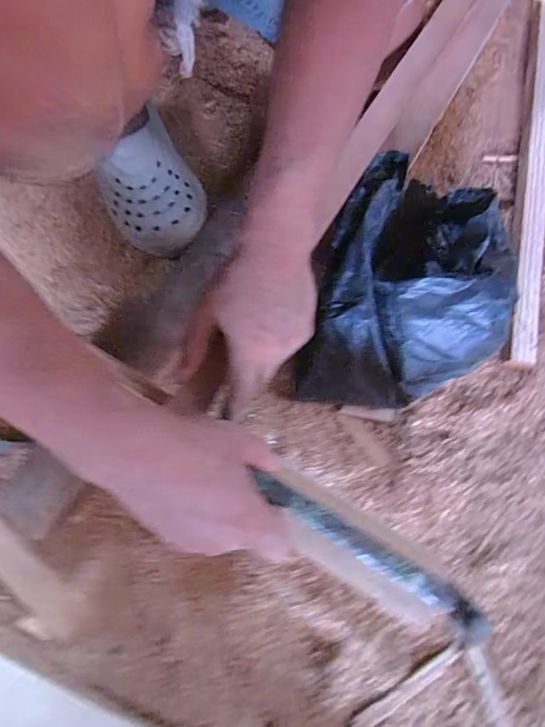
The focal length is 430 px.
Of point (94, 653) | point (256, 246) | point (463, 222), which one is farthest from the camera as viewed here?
point (94, 653)

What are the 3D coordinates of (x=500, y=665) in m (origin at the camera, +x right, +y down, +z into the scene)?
(0.250, 0.323, 0.489)

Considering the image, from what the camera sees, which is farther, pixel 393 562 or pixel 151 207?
pixel 151 207

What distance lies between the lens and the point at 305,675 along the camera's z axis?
1.611 feet

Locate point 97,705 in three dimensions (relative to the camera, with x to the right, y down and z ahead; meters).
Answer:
(-0.169, 0.329, 0.473)

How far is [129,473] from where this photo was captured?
0.28 m

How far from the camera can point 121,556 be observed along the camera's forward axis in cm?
52.7

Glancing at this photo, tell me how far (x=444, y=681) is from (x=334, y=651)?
0.397 ft

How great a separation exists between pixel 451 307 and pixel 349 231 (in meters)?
0.14

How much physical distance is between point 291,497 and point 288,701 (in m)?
0.26

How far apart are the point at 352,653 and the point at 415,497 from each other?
6.76 inches

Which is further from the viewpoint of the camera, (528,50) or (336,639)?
(528,50)

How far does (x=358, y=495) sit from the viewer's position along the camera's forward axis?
52.6 centimetres

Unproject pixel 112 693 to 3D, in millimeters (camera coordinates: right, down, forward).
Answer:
(-161, 331, 490)

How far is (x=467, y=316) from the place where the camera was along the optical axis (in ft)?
1.37

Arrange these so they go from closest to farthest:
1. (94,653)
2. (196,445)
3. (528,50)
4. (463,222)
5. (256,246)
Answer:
(196,445) < (256,246) < (463,222) < (94,653) < (528,50)

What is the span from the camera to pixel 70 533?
527 mm

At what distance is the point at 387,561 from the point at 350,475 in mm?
173

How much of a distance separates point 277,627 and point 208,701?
9.2 centimetres

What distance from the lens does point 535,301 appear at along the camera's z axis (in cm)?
53.4

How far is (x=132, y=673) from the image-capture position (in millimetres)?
497

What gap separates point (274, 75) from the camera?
12.88 inches

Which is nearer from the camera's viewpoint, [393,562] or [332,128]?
[332,128]
